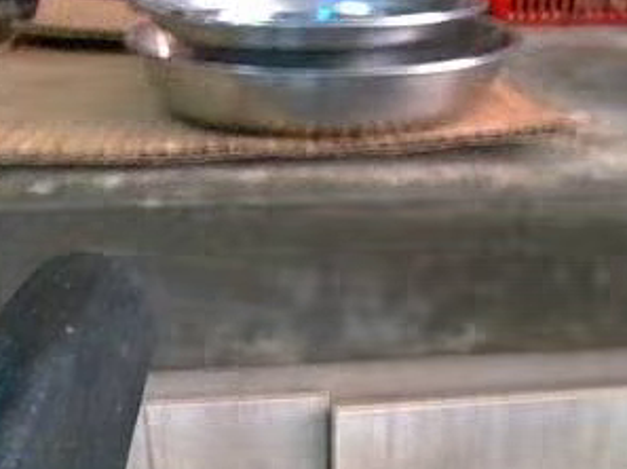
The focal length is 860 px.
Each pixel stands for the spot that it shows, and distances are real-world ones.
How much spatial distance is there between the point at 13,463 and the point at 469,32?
322mm

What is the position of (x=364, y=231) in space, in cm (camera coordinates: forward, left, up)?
(32.9, -2.0, 0.1)

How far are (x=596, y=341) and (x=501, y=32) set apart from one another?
5.63 inches

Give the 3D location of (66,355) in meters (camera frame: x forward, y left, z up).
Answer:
(0.076, 0.021, -0.011)

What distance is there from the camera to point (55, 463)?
0.072m

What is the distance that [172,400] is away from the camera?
0.357 m

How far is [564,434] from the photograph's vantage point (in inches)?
14.83

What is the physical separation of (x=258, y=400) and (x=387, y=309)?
0.218ft

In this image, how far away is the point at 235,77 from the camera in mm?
336

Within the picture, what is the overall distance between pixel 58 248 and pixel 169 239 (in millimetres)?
41

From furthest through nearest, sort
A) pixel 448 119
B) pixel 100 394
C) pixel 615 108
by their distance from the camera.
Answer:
pixel 615 108
pixel 448 119
pixel 100 394

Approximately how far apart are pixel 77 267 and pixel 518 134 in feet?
0.963

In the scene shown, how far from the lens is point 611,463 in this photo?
1.268ft

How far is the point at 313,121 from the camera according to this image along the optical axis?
345 mm

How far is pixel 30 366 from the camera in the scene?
72 millimetres

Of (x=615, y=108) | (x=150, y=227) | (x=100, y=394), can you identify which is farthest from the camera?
(x=615, y=108)

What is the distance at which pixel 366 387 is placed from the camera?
36.3 centimetres

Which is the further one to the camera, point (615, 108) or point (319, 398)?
point (615, 108)

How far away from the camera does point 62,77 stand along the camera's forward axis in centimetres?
45.4

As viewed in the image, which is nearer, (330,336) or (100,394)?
(100,394)

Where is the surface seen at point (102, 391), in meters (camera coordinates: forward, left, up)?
(0.084, 0.020, -0.015)

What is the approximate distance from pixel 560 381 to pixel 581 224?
76 millimetres

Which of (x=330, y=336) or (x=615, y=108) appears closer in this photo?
(x=330, y=336)
